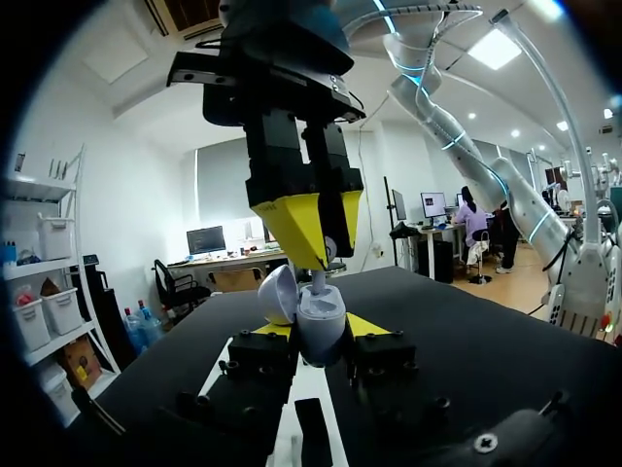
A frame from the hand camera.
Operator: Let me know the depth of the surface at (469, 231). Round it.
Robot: approximately 195 cm
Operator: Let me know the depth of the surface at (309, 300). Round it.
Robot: approximately 10 cm
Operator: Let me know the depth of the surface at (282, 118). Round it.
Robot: approximately 8 cm
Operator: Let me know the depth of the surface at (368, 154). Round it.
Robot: approximately 292 cm
